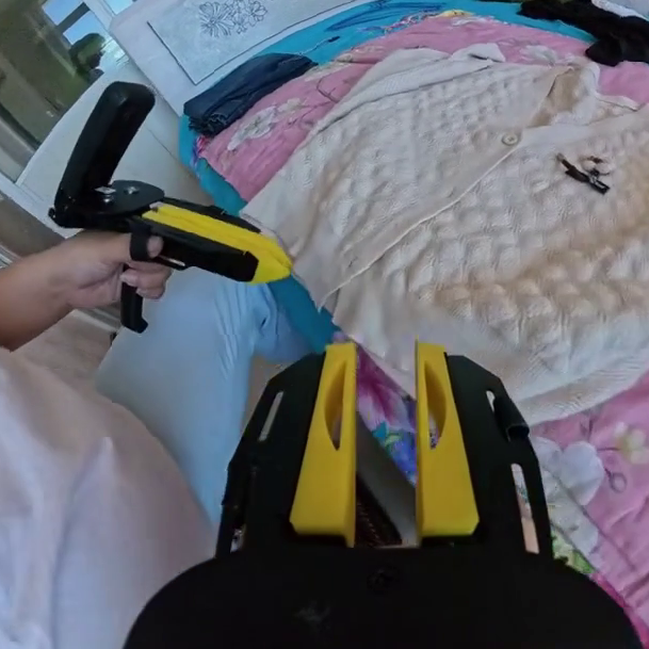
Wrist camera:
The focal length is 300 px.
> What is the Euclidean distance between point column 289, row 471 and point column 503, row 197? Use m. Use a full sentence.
The distance from point column 289, row 471 to point column 503, row 197 is 0.301 metres.
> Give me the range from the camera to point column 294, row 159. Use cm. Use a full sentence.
The range from the camera to point column 294, row 159 is 37.3 centimetres.
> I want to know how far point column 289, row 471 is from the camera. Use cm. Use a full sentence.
The range from the camera to point column 289, row 471 is 6.9 centimetres.
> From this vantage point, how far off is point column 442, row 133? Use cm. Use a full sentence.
The depth of point column 442, row 133 is 31.3 centimetres.
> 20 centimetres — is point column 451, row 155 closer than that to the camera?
No.
